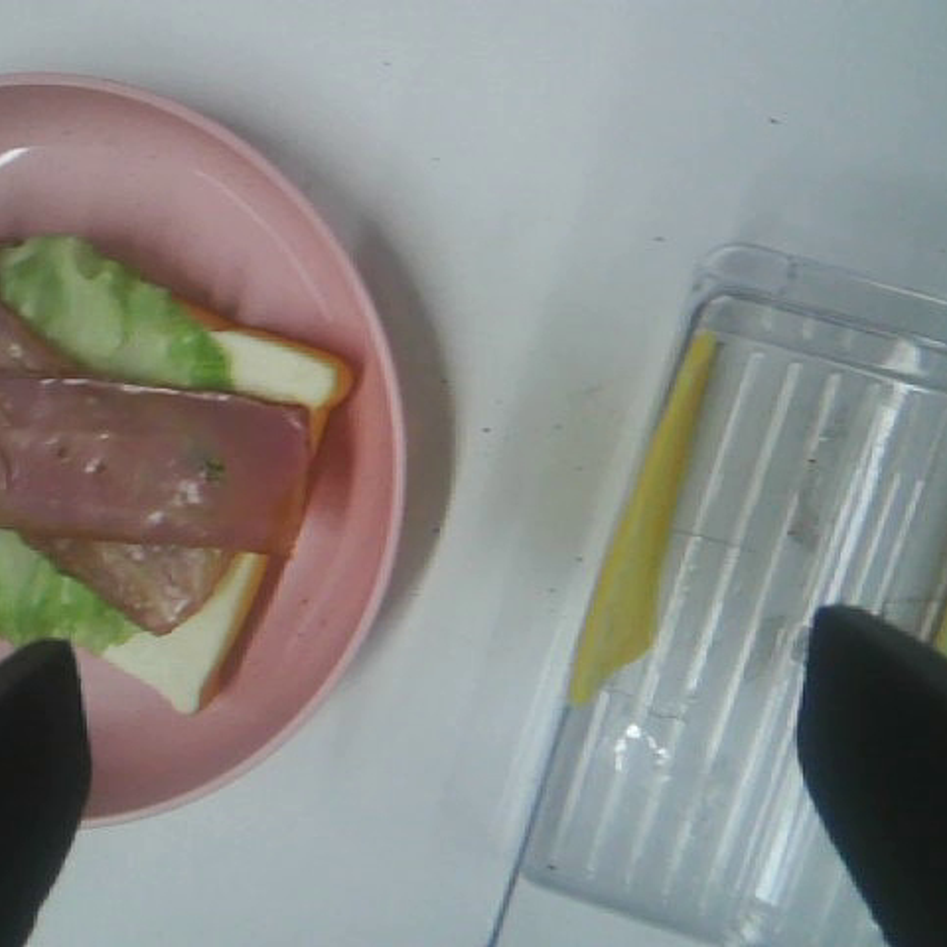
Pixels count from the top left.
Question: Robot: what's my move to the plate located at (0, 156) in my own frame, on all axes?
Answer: Move 0.120 m left, 0.045 m up and 0.202 m forward.

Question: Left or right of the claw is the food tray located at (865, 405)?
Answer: Right, I think.

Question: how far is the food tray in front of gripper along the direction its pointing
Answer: Approx. 0.159 m.

